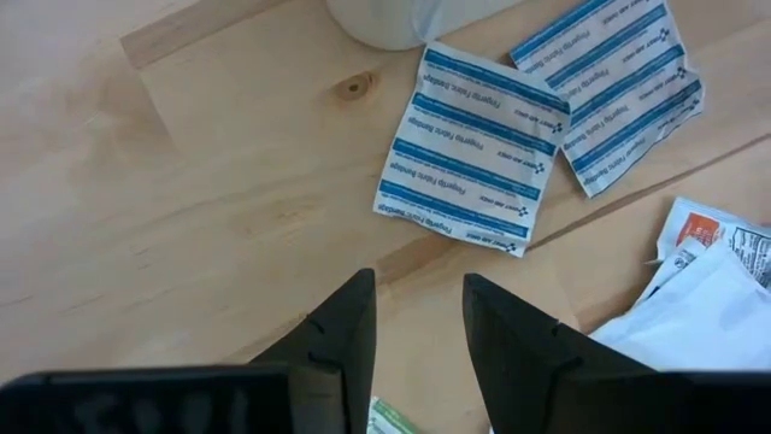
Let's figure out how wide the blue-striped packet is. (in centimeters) The width across the blue-striped packet works out to 6.1 centimetres.
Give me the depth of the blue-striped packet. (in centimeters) The camera is separated from the blue-striped packet by 15.0 centimetres.
